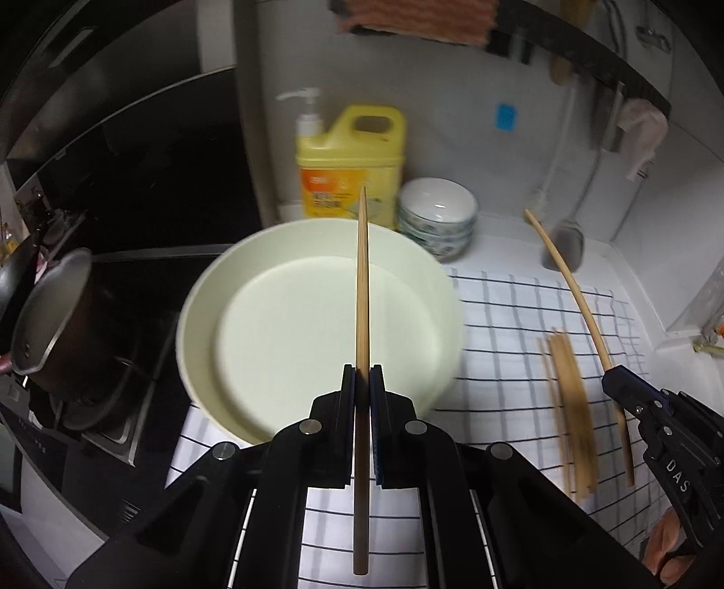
1. How far back from the lens is the surface at <564, 117>?
[A] 47.5 centimetres
[B] 16.7 centimetres
[C] 28.1 centimetres
C
2. The surface at <397, 183> closer than the surface at <337, 133>?
[A] Yes
[B] No
B
3. What is the distance between the camera and the surface at <311, 369>?
[A] 81.7 centimetres
[B] 16.5 centimetres
[C] 28.1 centimetres
[D] 47.9 centimetres
C
4. How far is the surface at <286, 380> from where the picture was taken?
[A] 6.9 centimetres
[B] 27.1 centimetres
[C] 10.9 centimetres
[D] 17.2 centimetres
B
